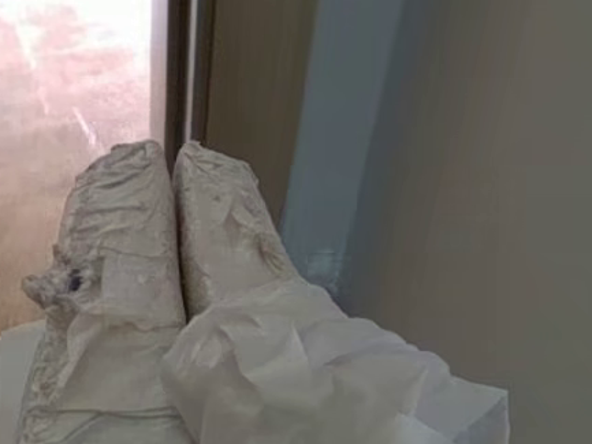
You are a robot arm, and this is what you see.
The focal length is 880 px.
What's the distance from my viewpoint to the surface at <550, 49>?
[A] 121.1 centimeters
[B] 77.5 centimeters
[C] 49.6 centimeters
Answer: C
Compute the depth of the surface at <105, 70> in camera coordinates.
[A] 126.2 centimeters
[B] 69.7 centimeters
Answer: A
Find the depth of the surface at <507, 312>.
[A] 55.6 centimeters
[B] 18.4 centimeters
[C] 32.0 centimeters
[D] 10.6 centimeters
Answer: A
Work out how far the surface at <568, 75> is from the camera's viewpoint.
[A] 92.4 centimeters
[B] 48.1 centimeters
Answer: B
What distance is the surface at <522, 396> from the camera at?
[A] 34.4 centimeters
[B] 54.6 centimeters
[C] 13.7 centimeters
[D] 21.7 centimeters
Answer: B
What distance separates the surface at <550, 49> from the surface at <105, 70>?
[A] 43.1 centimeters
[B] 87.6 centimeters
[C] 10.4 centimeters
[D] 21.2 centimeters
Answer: B
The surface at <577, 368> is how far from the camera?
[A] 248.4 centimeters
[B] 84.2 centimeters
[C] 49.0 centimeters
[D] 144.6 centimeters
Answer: C
